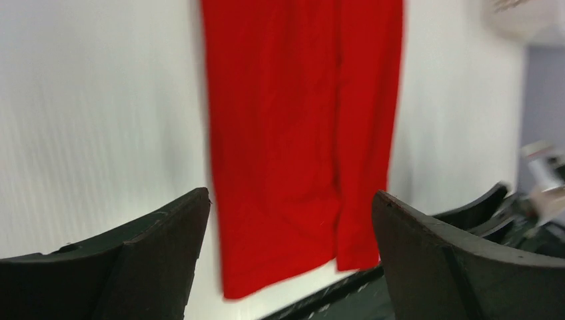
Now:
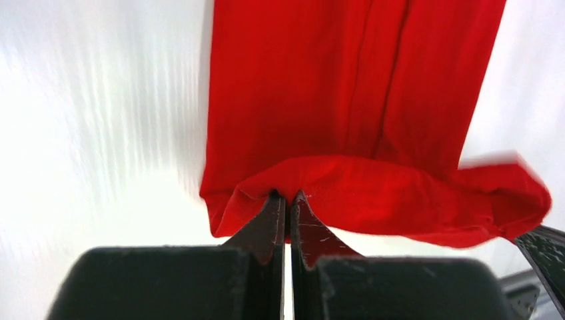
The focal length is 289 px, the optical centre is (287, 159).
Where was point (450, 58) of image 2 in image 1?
[377, 19]
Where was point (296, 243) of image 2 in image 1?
on the gripper
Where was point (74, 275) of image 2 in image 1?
on the gripper
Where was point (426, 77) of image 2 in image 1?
[363, 33]
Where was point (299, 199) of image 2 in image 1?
on the gripper
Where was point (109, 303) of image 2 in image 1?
on the gripper
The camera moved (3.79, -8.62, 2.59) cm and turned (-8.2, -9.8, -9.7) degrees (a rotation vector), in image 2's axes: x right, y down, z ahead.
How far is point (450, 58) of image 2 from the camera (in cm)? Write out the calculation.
In image 1: (377, 19)
Lens distortion: small
Without the rotation = (377, 19) rotated by (8.2, 9.8, 9.7) degrees = (477, -26)
Parallax in y = -26 − 58 = -84 px
Pixels from centre = -26 − 159 = -185 px
Depth = (focal length × move down − pixels from centre × move ahead) / parallax = (289 × (-8.62) − (-185) × 2.59) / (-84) = (-2491.18 − (-479.15)) / (-84) = -2012.03 / (-84) = 24.0 cm
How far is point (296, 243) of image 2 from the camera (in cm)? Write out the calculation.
In image 1: it moves with the camera, so can't triangulate
Estimated depth ≈ 8.1 cm
